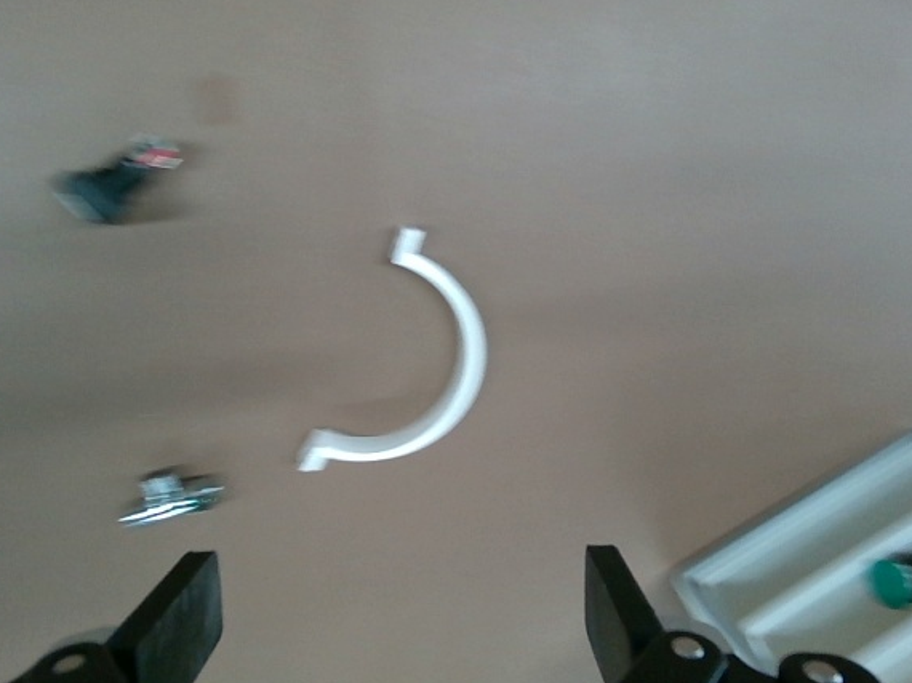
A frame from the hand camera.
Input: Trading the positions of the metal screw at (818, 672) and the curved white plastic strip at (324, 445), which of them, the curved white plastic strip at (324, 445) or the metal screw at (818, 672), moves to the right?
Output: The curved white plastic strip.
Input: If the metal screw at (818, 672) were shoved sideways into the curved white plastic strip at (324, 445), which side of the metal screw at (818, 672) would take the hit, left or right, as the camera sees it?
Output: Left.
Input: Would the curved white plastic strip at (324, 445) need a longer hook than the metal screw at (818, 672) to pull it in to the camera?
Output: Yes.
